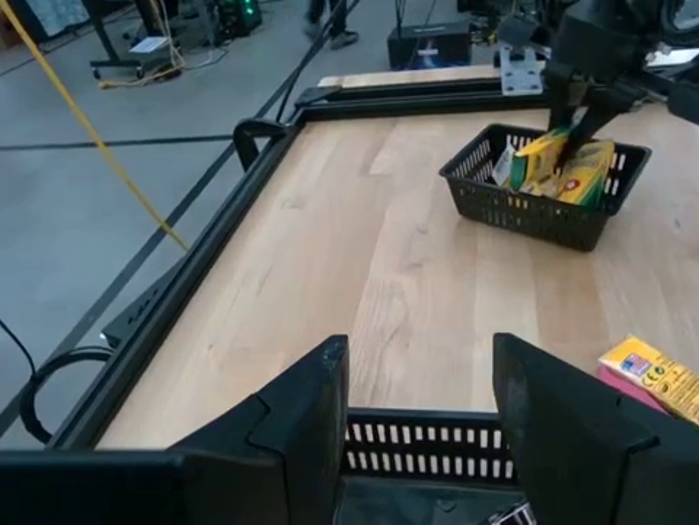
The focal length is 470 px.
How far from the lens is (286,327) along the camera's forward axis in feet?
1.298

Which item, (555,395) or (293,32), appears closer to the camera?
(555,395)

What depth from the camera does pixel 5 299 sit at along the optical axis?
211.2 cm

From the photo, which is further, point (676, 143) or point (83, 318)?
point (83, 318)

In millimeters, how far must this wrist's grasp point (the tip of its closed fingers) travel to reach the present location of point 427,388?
229

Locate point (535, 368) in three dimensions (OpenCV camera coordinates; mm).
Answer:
(34, 19, 83)

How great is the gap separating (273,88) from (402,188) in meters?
3.459

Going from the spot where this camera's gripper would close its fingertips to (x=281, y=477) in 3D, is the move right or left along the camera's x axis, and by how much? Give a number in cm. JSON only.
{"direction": "left", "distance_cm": 2.4}

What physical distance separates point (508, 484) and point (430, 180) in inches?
13.78

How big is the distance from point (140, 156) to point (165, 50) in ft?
6.854

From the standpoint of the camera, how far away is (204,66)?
14.471ft

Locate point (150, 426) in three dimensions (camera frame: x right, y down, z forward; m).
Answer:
(-0.143, 0.118, 0.344)

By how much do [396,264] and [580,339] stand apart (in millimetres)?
167

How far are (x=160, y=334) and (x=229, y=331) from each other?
0.059 metres

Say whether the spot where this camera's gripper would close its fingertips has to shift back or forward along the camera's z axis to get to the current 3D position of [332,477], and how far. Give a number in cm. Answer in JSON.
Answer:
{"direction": "back", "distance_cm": 2.2}

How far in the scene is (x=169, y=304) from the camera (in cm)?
42.5

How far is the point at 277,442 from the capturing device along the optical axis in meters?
0.061

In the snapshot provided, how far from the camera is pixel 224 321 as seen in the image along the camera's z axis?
0.416 metres

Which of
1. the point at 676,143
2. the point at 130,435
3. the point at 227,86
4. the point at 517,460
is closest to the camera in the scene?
the point at 517,460

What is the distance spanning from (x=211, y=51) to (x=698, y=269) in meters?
5.152

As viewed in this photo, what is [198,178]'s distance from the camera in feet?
8.890

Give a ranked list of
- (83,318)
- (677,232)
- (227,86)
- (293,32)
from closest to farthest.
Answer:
(677,232)
(83,318)
(227,86)
(293,32)

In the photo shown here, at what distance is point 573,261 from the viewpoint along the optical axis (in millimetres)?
392

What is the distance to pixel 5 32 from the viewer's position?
225.79 inches

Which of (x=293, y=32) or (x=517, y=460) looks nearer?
(x=517, y=460)

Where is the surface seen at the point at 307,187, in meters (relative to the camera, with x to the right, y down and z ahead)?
(-0.049, -0.089, 0.567)

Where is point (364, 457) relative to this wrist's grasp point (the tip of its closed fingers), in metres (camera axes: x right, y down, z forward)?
(-0.007, 0.095, 0.169)
